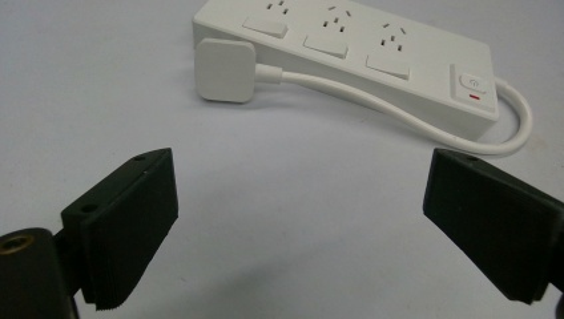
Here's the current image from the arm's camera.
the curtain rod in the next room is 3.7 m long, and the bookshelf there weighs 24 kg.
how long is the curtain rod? the curtain rod is 3.7 m long.
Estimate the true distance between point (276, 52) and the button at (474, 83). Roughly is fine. It comes to 135 millimetres.
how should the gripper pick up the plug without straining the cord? grip the plug body, not the cord
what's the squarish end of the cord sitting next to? it's right next to the long side of the power strip.
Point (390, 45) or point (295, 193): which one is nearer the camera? Point (295, 193) is nearer the lens.
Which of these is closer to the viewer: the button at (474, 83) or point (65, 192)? Point (65, 192) is nearer the lens.
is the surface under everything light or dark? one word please light
